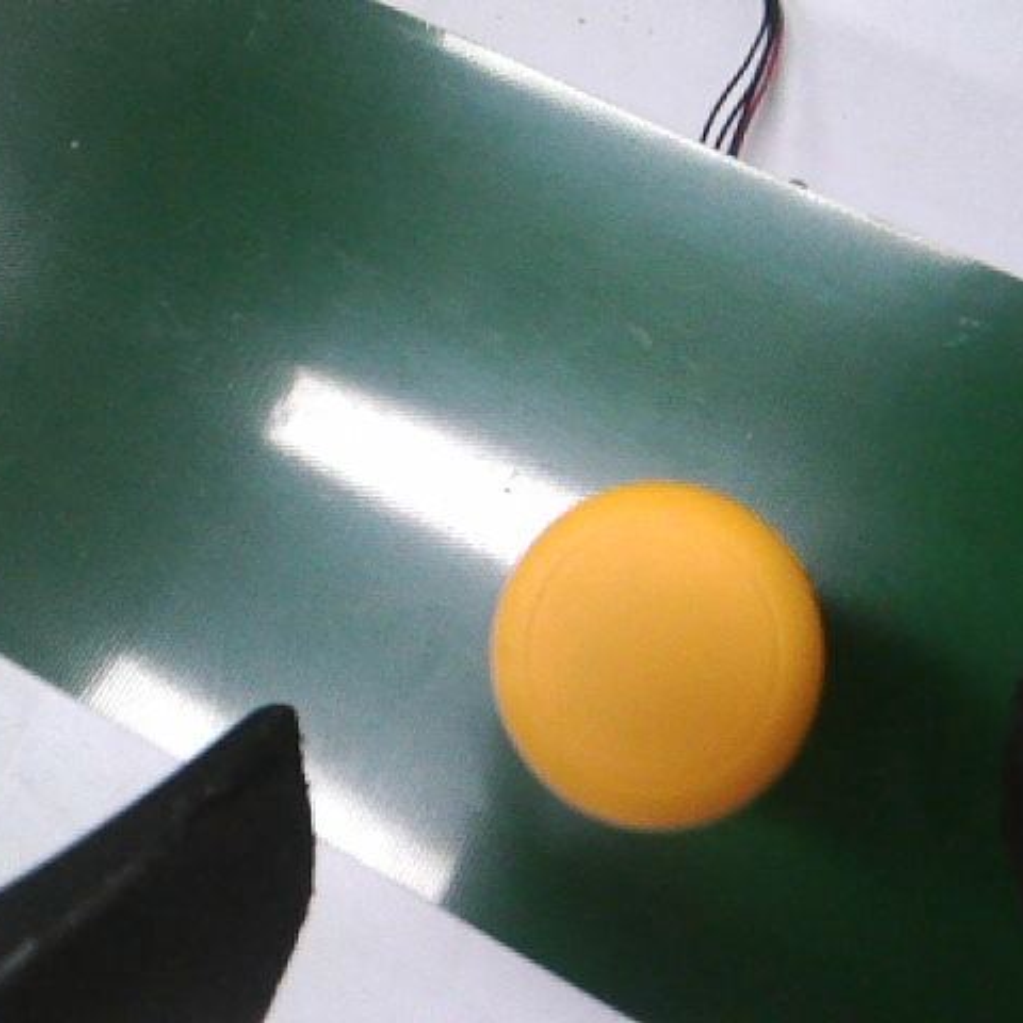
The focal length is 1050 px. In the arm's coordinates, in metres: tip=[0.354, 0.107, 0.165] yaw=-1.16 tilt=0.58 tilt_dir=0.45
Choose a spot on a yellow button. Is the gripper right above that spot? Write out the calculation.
Yellow button: at (659, 627)
Where the gripper would land: (674, 772)
Error right in the image ≈ 0.000 m
Error up in the image ≈ 0.017 m
Image right, in the arm's axes = (cos(yaw), sin(yaw)) = (cos(-1.16), sin(-1.16)) = (0.399, -0.917)
Image up, in the arm's axes = (-sin(yaw), cos(yaw)) = (0.917, 0.399)
Move = error right · image right + error up · image up = 0.000 · (0.399, -0.917) + 0.017 · (0.917, 0.399) = (0.016, 0.007) m
Target = tip + move = (0.354, 0.107) + (0.016, 0.007) = (0.370, 0.114) m
Distance to move = √(0.016² + 0.007²) = 0.017 m
Lined up (within 0.02 m)? 0.017 < 0.02, so yes
